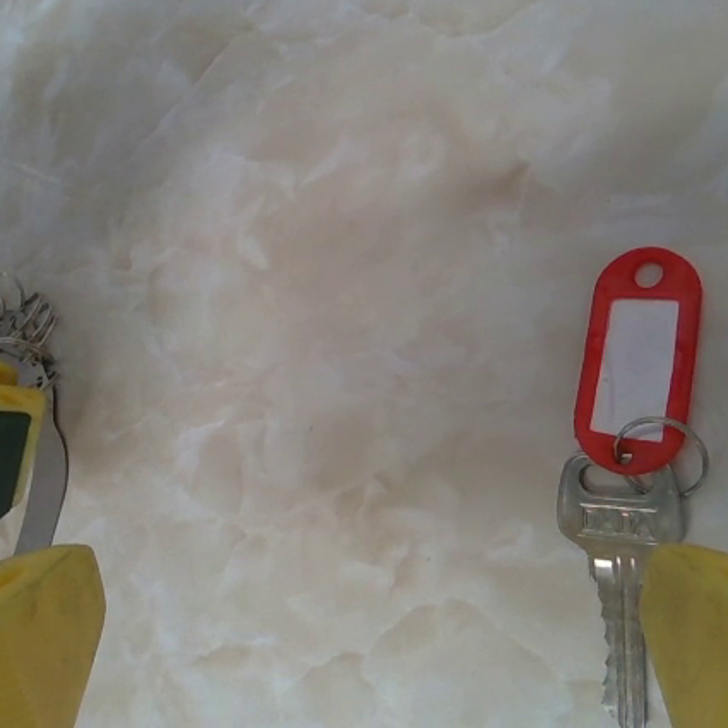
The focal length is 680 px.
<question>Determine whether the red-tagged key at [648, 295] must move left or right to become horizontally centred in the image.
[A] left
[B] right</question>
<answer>[A] left</answer>
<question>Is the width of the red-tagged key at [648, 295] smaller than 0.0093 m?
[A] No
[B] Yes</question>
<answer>[A] No</answer>
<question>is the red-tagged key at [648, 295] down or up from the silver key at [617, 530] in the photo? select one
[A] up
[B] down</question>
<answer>[A] up</answer>
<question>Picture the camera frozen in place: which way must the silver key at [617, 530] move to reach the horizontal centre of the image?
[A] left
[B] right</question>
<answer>[A] left</answer>
